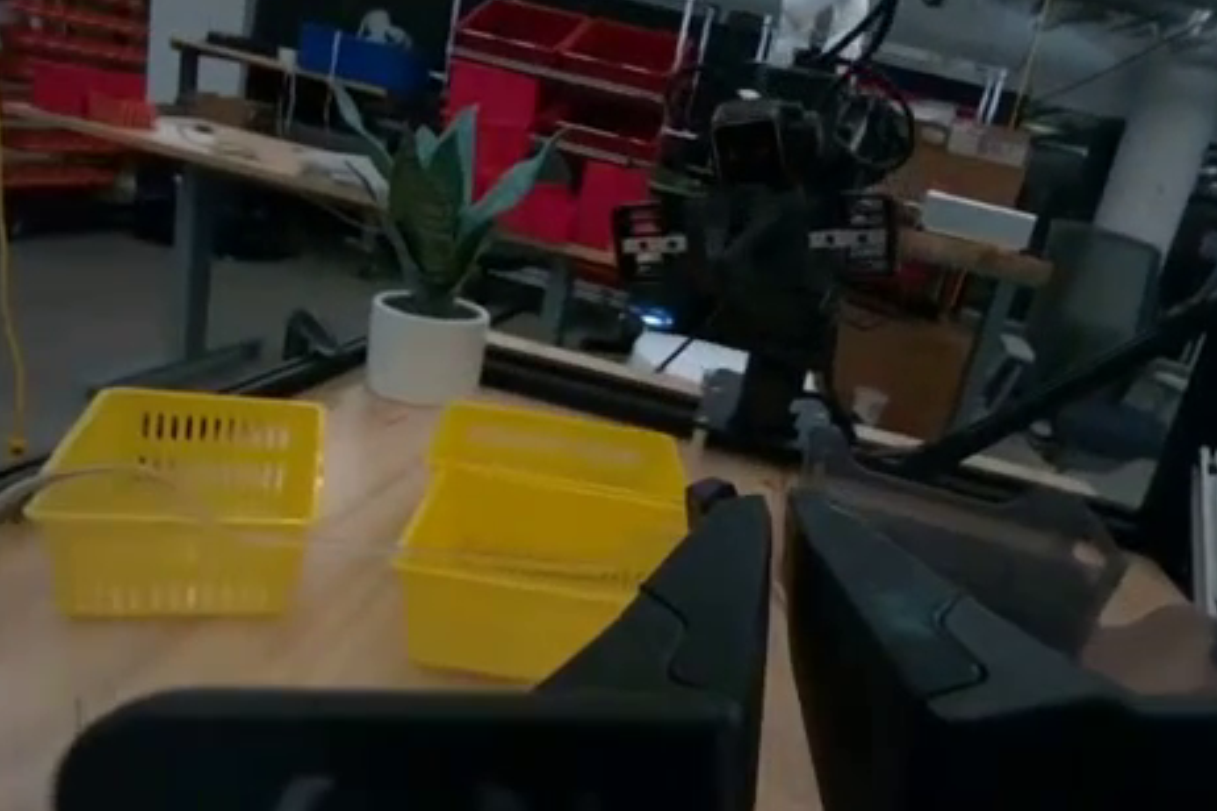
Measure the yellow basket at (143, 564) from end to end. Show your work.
Physical span ≈ 12.7 cm
Edges: (32, 502), (314, 502)
Span in pixels = 314 - 32 = 282 px
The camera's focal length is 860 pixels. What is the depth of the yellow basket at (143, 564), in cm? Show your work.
Depth = focal length * physical span / span in pixels = 860 * 12.7 / 282 = 38.7 cm
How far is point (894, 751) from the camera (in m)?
0.067
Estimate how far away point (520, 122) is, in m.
2.280
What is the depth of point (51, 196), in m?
3.637
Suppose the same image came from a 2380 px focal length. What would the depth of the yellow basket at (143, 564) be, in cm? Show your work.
Depth = focal length * physical span / span in pixels = 2380 * 12.7 / 282 = 107.2 cm
